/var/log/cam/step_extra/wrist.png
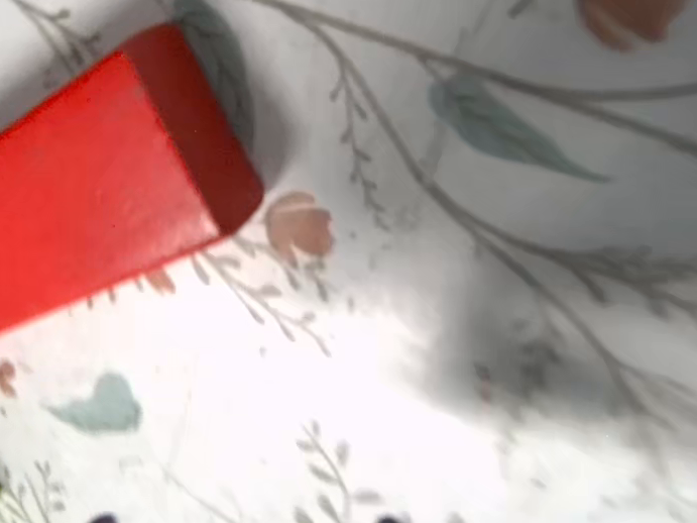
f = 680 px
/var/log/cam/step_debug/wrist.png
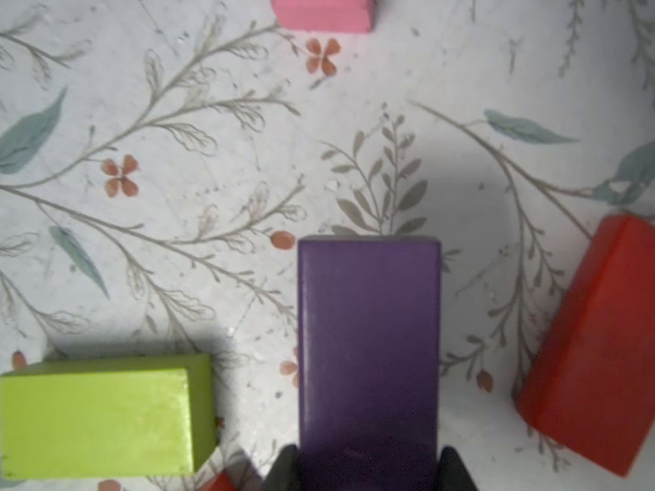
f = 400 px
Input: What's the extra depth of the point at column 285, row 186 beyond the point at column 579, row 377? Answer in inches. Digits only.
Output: 1.2
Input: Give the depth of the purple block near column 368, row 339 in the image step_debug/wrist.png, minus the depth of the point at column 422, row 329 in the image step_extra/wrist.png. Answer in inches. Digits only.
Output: -1.0
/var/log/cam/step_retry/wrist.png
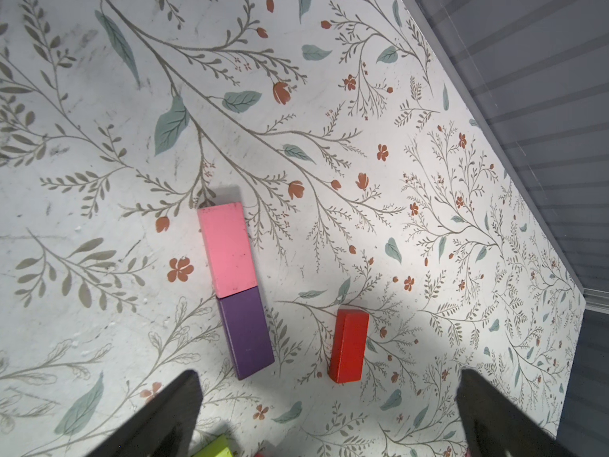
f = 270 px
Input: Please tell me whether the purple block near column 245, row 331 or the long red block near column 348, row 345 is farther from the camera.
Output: long red block
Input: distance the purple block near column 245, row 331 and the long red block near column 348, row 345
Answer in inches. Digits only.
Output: 3.9
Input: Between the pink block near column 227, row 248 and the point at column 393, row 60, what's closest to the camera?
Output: pink block near column 227, row 248
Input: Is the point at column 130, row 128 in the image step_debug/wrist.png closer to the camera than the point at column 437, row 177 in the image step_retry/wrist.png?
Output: Yes.
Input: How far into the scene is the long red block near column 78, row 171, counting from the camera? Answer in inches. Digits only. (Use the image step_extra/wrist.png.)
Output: 3.7
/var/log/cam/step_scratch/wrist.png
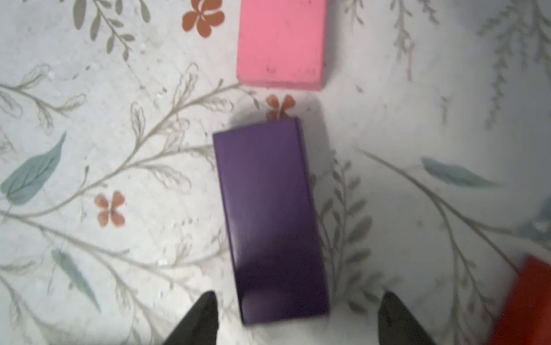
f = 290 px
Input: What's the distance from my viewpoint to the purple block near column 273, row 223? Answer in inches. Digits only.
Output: 3.7
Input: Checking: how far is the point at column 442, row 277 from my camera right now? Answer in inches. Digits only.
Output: 3.9
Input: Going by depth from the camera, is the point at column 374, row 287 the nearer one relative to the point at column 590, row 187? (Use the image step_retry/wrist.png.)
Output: Yes.
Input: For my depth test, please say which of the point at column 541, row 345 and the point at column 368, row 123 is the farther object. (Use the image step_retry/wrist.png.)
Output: point at column 541, row 345
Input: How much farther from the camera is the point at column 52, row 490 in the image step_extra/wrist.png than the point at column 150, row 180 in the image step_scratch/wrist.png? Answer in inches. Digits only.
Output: 1.8
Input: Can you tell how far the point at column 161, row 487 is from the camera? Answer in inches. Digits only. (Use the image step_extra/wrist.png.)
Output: 5.7
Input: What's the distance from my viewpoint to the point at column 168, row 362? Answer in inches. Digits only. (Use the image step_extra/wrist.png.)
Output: 5.1
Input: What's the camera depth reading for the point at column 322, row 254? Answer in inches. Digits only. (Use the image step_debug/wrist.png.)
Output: 3.2
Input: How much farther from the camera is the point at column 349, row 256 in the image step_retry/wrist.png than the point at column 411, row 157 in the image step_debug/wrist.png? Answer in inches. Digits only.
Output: 5.4
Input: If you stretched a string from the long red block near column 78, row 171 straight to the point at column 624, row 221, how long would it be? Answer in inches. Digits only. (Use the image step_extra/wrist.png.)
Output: 2.9
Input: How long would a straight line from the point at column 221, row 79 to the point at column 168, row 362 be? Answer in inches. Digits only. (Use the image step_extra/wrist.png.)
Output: 2.2
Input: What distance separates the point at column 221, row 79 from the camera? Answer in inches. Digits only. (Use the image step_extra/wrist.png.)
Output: 3.9
